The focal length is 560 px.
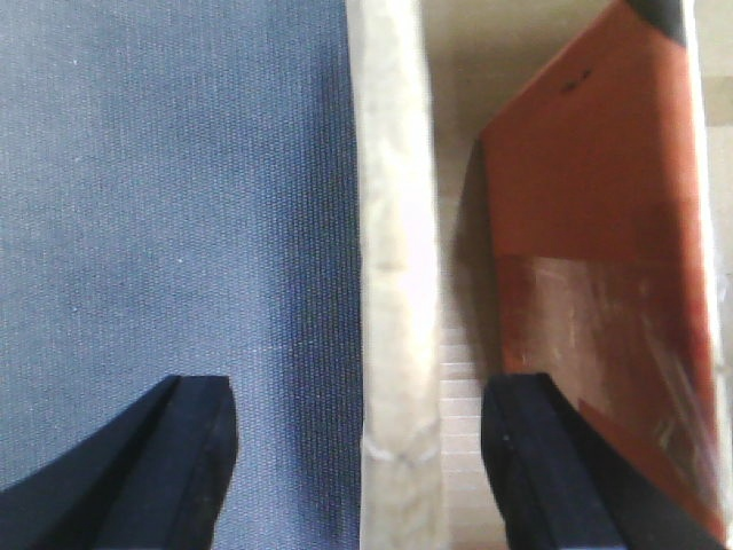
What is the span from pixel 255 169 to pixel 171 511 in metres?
0.19

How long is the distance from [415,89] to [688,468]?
79mm

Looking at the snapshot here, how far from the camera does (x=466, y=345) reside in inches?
9.65

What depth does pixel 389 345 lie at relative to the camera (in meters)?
0.09

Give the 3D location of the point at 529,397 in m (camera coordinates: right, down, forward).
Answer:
(0.031, 0.026, 0.099)

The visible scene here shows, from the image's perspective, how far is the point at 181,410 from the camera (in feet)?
0.32

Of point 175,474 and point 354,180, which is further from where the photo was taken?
point 354,180

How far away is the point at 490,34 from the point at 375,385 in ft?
0.66

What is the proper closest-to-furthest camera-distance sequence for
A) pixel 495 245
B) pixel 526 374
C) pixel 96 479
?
pixel 96 479
pixel 526 374
pixel 495 245

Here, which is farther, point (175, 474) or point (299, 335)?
point (299, 335)

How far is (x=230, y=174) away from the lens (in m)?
0.25

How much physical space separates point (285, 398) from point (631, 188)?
179 millimetres

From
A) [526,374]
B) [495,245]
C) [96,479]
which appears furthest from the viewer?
[495,245]

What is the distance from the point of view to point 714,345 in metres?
0.09

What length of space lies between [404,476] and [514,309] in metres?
0.14

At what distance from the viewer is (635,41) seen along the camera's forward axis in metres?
0.10

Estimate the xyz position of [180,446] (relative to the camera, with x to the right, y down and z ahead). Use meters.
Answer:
(-0.027, 0.030, 0.088)

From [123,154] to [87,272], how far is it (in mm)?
54

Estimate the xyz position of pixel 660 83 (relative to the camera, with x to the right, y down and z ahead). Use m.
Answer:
(0.052, -0.029, 0.098)

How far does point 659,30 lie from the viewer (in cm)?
9.6

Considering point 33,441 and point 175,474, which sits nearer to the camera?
point 175,474

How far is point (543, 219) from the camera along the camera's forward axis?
0.517 ft

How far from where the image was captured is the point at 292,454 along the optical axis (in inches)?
9.78
